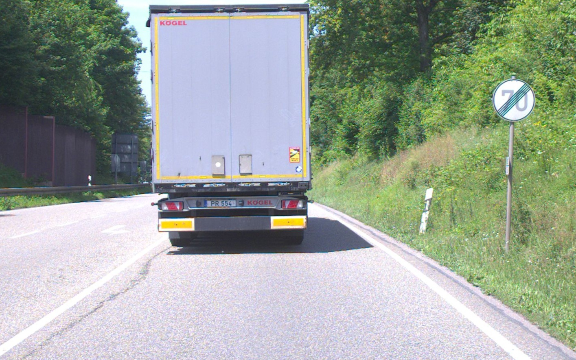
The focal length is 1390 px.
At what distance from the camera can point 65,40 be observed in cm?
7228

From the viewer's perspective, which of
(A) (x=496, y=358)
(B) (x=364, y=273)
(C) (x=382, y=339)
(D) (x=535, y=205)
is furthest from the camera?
(D) (x=535, y=205)

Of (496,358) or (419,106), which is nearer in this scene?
(496,358)

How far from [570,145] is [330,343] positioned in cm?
1526

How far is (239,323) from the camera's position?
42.6 ft

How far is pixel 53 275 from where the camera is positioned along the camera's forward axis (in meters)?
19.1

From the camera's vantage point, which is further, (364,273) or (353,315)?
(364,273)

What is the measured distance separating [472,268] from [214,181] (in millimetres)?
5207

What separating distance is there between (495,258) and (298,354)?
8.08m

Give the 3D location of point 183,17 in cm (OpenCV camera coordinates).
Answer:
(-163, -252, 2170)

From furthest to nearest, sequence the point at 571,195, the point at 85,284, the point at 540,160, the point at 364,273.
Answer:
the point at 540,160, the point at 571,195, the point at 364,273, the point at 85,284

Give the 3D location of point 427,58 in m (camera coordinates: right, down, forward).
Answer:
(6.66, -5.75, 66.44)

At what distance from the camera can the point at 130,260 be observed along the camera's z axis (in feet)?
70.8

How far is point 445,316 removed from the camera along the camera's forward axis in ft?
44.3

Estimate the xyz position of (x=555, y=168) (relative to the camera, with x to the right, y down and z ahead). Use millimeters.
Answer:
(4714, -199, 24516)

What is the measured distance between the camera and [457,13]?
223 feet

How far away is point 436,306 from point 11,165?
53.9 m

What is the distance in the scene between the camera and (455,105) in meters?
53.2

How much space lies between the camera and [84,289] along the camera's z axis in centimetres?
1674

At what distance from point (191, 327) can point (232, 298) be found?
2.60 m

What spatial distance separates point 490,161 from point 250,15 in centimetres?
1258

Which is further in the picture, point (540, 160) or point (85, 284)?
point (540, 160)

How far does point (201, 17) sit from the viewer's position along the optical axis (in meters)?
21.7
